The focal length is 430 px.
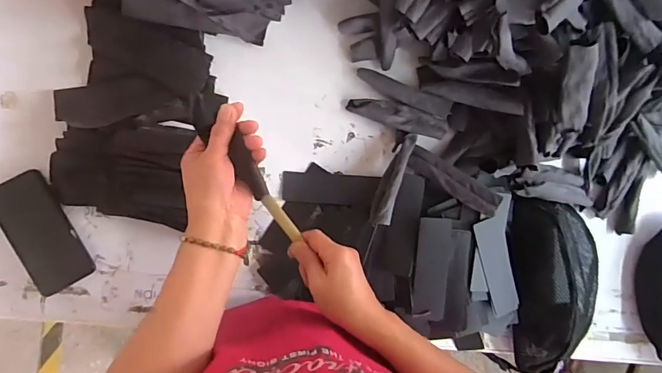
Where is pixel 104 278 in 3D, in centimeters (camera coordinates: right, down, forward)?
(-32.4, 13.1, 61.1)

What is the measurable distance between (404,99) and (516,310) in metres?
0.38

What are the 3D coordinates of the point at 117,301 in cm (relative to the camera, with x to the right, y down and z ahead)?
(-30.6, 16.4, 61.1)

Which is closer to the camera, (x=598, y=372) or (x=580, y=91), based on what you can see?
(x=580, y=91)

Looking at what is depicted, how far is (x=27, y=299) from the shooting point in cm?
59.8

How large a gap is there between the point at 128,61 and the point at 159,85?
52 millimetres

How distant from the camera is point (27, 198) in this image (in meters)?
0.59

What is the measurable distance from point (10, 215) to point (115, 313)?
196 mm

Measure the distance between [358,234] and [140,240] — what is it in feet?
1.06

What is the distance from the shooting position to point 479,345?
2.366ft

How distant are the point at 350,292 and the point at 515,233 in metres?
0.40

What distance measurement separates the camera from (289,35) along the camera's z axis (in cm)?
66.5

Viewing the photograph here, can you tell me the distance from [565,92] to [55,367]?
1.49 metres

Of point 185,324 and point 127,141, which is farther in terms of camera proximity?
point 127,141

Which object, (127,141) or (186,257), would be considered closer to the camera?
(186,257)

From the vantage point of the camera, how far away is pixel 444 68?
67.0cm

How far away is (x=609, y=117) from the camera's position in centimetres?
63.2

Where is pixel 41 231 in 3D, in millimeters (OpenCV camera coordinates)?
(-403, 63, 593)

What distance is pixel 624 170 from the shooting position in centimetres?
75.2

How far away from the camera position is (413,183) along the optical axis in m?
0.66

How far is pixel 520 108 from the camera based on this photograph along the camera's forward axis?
2.095 feet

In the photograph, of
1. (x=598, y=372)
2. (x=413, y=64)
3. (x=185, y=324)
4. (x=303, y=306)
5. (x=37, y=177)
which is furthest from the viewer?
(x=598, y=372)

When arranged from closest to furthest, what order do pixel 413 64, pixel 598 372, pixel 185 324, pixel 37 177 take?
pixel 185 324 < pixel 37 177 < pixel 413 64 < pixel 598 372
